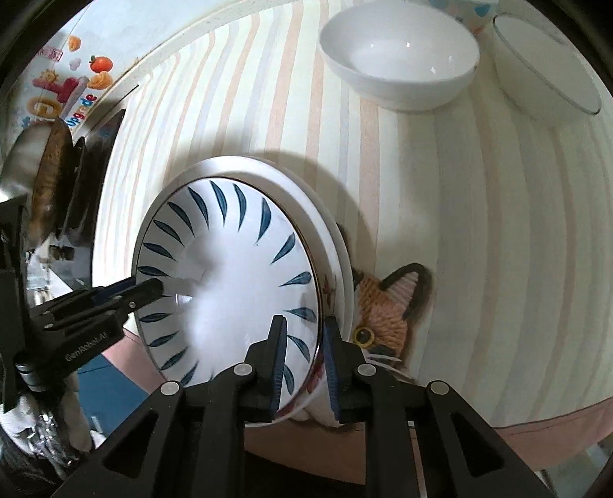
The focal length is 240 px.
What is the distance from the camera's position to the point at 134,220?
0.846 ft

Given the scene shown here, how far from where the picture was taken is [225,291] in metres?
0.174

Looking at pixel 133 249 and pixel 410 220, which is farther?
pixel 133 249

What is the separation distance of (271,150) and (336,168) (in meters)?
0.060

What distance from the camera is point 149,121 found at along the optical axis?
0.275 meters

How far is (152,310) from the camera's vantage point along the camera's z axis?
17.8cm

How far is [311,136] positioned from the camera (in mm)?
184

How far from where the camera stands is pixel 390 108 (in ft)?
0.537

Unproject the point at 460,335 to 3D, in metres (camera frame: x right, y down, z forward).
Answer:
(0.111, 0.060, 0.139)

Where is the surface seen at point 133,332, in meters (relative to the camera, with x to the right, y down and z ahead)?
(-0.239, 0.109, 0.253)

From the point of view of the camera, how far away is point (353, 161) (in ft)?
0.565

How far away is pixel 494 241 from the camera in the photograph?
0.443 feet

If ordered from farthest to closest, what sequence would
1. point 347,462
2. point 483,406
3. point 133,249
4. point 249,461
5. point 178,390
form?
point 133,249, point 249,461, point 347,462, point 483,406, point 178,390

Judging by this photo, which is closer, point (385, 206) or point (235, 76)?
point (385, 206)

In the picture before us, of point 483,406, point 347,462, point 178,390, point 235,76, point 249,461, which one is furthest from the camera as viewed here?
point 235,76

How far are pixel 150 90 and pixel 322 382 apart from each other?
491 millimetres

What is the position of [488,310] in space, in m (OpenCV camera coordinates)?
(0.131, 0.042, 0.133)

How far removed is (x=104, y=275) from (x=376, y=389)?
417 millimetres

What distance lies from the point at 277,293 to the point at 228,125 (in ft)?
0.584

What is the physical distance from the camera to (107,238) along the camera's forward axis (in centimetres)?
28.9

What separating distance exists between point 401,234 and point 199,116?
0.817 feet

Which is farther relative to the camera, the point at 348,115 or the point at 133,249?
the point at 133,249

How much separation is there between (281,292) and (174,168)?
0.202m
